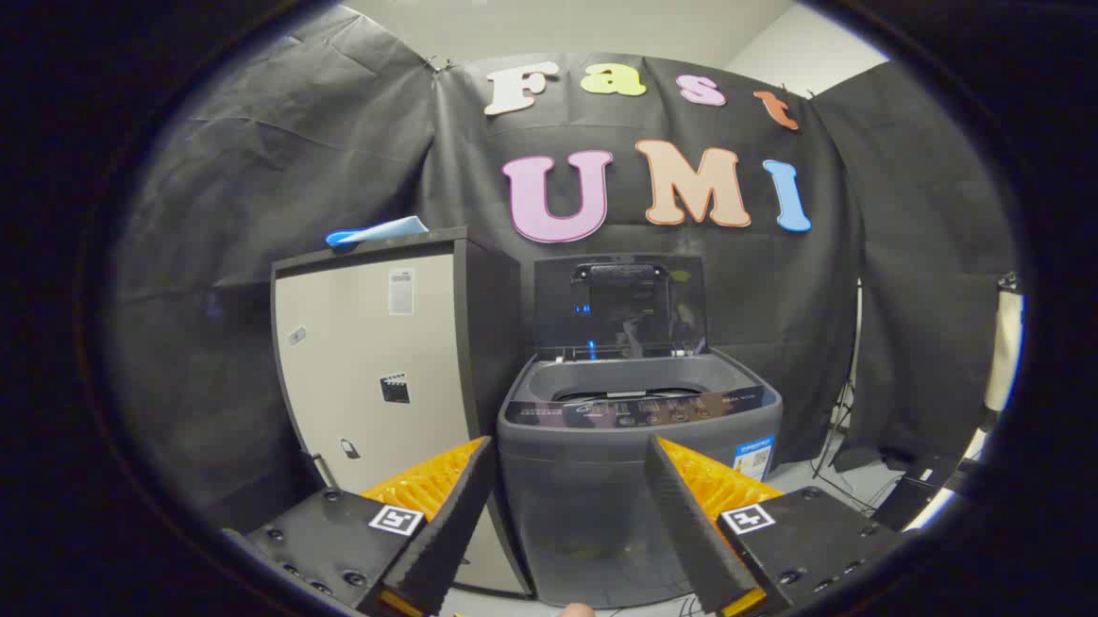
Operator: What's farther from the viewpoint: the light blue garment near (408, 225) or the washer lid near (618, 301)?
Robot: The washer lid
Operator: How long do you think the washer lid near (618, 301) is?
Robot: 33.8 cm
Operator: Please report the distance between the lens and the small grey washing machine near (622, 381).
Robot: 56.7 cm
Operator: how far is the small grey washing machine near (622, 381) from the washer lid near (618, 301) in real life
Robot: 17.6 cm
